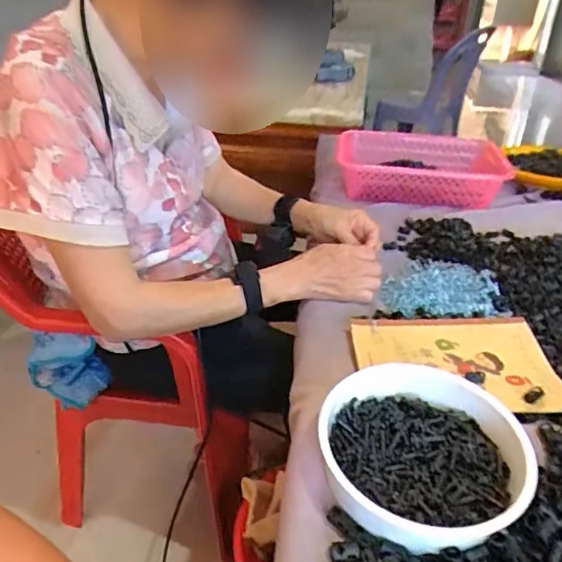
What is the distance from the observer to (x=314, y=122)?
1.563 metres

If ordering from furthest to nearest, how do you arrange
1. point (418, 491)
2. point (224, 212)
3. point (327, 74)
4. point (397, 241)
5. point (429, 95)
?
1. point (429, 95)
2. point (327, 74)
3. point (224, 212)
4. point (397, 241)
5. point (418, 491)

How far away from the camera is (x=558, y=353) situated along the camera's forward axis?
576mm

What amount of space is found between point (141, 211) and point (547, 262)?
0.535 metres

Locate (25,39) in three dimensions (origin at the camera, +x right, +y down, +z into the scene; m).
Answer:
(-0.262, -0.248, 0.528)

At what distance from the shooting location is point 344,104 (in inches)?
63.53

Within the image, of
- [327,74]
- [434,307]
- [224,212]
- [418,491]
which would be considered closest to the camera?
[418,491]

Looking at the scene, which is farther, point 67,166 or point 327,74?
point 327,74

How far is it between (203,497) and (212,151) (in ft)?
2.163

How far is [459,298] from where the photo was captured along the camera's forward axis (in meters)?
0.636

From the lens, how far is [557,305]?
0.626m

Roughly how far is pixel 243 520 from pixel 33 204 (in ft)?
1.394

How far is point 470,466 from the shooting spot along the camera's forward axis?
1.347ft

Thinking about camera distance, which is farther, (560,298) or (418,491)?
(560,298)

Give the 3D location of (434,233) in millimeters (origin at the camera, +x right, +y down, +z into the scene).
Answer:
(235, -73, 789)

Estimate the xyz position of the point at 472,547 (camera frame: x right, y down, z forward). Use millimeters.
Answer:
(135, 189, 363)

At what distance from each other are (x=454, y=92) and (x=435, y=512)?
2.020 m

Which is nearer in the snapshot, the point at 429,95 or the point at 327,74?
the point at 327,74

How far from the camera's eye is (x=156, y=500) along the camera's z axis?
0.968 m

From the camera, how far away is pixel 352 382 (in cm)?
46.3

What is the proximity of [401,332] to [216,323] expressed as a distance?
0.727 feet

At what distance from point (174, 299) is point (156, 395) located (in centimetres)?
23.0

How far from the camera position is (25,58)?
1.727 feet
